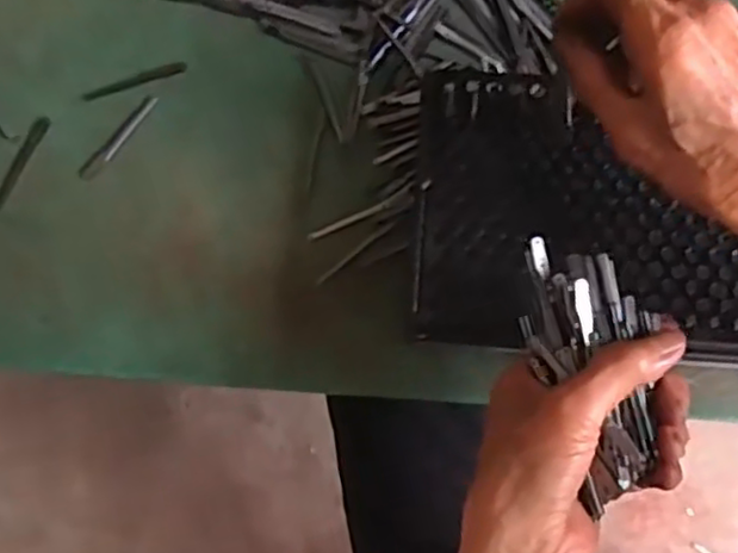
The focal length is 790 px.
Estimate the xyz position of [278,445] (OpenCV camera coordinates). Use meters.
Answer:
(-0.117, 0.218, 1.016)

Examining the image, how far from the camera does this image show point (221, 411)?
1.038m

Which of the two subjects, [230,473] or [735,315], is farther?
[230,473]

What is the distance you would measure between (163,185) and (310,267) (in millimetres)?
107

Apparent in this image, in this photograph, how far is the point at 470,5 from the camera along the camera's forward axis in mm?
513

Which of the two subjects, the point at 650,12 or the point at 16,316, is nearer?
the point at 650,12

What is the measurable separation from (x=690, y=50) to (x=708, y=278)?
13.7cm

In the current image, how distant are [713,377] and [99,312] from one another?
0.356m

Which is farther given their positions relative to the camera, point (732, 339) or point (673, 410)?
point (732, 339)

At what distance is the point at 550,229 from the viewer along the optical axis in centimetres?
40.9

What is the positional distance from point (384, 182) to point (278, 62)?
10.7cm

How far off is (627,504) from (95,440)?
68.8 cm

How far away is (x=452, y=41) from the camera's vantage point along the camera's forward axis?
508 millimetres

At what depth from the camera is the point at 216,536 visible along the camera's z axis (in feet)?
3.286

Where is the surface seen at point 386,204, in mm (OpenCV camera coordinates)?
(11, -43, 479)

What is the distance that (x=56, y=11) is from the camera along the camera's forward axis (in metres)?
0.529

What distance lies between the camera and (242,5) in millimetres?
521

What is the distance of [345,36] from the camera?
0.514 metres

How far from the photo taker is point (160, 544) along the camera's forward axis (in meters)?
1.001

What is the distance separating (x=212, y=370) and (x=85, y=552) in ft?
2.193

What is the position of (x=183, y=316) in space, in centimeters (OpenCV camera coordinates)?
(-10.9, 2.4, 46.6)

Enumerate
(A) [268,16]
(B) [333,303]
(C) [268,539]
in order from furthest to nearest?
(C) [268,539]
(A) [268,16]
(B) [333,303]

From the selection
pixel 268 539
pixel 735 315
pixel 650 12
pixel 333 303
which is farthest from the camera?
pixel 268 539
